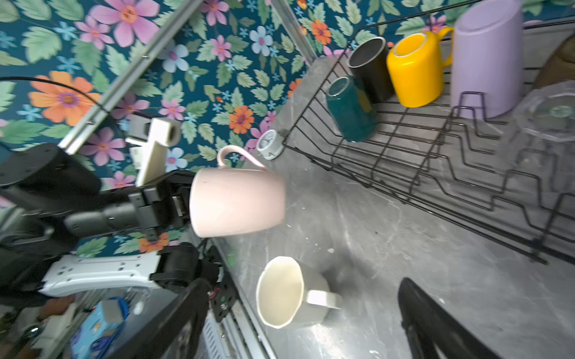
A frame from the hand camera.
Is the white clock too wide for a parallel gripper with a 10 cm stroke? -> No.
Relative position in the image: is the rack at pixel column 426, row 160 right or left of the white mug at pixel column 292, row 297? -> Right.
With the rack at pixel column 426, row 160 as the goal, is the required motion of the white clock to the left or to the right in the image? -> Right.
